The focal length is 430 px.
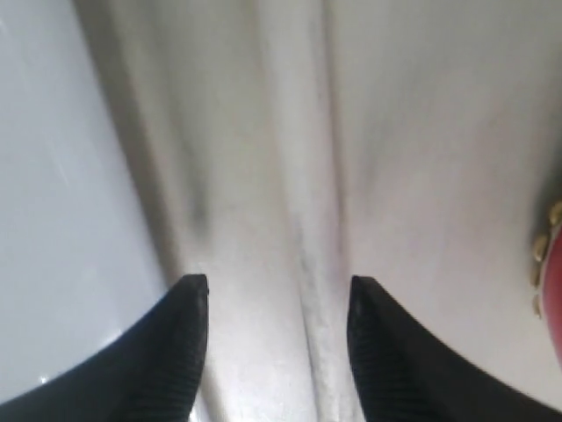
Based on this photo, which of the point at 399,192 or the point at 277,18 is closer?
the point at 277,18

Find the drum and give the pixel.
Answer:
(553, 290)

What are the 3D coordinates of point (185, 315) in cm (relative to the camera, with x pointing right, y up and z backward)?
(-2.0, -2.7, -9.3)

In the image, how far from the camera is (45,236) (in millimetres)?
118

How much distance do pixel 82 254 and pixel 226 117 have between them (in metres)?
0.057

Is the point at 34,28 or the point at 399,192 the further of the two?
the point at 399,192

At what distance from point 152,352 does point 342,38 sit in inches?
3.13

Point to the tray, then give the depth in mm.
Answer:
(54, 221), 116 mm

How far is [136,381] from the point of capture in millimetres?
67

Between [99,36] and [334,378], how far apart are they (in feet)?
0.452

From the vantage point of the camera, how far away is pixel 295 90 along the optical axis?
108 mm

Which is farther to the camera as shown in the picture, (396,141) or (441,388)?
(396,141)

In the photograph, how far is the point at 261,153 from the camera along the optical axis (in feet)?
0.378

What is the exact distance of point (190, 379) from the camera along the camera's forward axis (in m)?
0.101

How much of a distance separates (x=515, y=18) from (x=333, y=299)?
9.6cm

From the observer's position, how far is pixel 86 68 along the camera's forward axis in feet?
0.322

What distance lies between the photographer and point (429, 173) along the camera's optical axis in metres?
0.126

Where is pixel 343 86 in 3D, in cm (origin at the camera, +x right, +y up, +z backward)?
(1.6, 2.6, -11.0)

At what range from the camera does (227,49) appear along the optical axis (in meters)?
0.101
